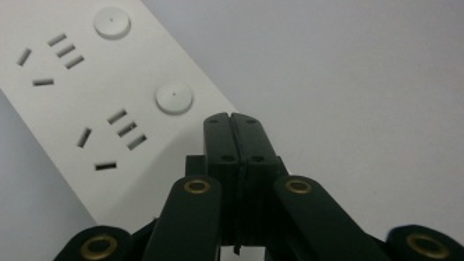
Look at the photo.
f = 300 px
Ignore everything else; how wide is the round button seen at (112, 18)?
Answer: 15 millimeters
